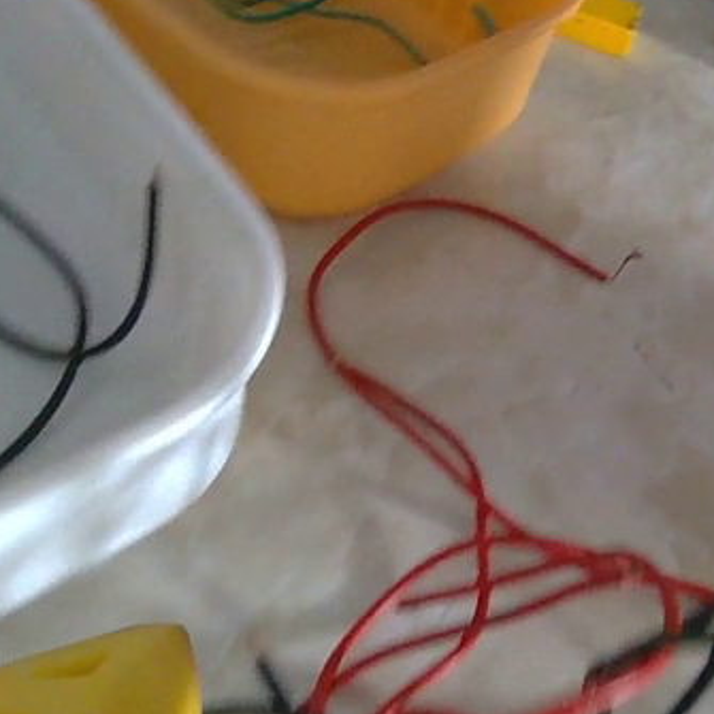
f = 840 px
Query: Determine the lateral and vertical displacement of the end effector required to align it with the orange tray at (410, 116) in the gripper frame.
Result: Left: 24 millimeters / up: 27 millimeters.
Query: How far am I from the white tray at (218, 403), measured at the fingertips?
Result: About 99 millimeters.
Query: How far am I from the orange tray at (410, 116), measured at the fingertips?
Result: About 204 millimeters.
